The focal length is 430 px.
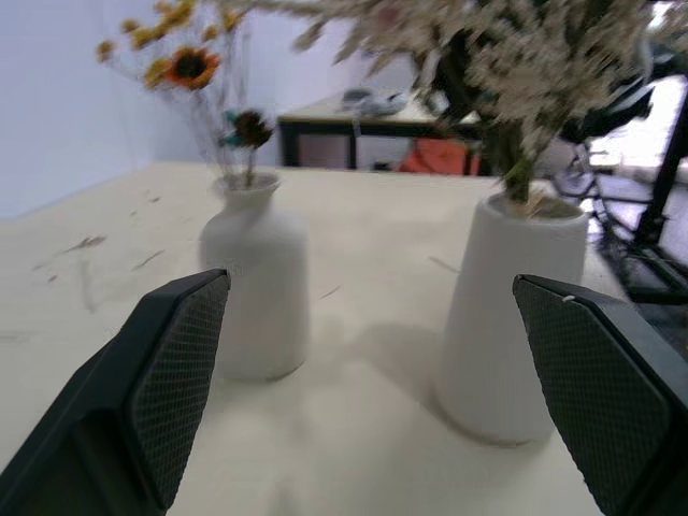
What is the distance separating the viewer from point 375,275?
1.468ft

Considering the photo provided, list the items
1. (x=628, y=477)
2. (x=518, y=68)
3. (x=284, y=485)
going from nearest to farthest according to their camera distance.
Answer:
1. (x=628, y=477)
2. (x=518, y=68)
3. (x=284, y=485)

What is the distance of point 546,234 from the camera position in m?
0.198

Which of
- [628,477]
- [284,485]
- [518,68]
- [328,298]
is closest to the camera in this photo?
[628,477]

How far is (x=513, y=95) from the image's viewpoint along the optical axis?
0.164 m

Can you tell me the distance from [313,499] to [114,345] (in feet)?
0.637

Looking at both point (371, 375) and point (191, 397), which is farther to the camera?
point (371, 375)

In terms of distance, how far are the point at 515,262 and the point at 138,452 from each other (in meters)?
0.188

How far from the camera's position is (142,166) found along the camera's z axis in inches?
34.16

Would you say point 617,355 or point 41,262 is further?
point 41,262

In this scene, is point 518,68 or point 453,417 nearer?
point 518,68

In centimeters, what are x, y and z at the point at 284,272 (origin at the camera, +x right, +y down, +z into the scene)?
(-3.8, 0.8, 27.6)

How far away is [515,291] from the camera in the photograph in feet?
0.368

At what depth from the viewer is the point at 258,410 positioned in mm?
281

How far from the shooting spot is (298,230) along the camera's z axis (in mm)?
285

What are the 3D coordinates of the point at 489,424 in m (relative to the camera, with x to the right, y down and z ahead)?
(0.085, 0.095, 0.243)

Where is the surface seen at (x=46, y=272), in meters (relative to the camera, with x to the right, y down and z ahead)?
(-0.328, 0.014, 0.466)

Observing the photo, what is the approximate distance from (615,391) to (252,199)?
8.76 inches

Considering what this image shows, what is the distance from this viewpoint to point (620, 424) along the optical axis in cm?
6.5

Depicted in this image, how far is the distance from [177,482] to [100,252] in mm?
520

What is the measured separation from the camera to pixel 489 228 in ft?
0.696

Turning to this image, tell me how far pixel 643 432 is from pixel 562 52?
143mm
